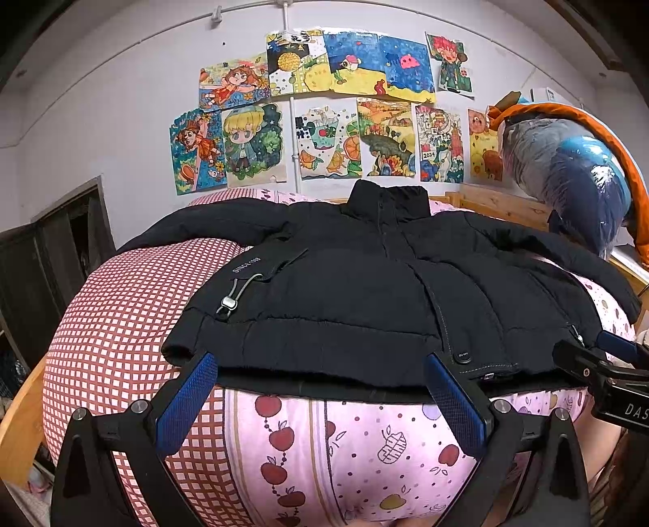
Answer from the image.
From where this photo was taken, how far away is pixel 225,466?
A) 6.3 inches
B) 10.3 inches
A
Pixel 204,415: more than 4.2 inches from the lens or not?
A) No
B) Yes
B
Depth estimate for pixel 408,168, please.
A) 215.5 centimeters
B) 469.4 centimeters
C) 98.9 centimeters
C
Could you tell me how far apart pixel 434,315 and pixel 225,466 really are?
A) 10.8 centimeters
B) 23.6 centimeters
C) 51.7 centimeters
B
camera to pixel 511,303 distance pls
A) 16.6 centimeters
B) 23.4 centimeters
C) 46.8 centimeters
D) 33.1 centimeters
B
